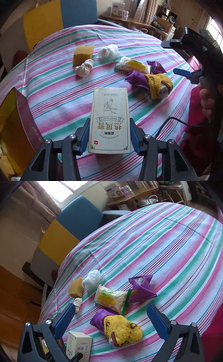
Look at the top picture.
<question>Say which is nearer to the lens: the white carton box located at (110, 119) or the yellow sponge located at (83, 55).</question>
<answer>white carton box</answer>
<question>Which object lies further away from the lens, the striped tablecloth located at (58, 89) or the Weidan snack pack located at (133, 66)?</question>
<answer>Weidan snack pack</answer>
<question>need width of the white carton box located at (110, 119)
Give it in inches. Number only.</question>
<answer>1.9</answer>
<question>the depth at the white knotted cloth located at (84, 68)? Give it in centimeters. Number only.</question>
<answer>18.8</answer>
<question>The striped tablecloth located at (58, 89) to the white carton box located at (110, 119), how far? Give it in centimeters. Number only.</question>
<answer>15.4</answer>
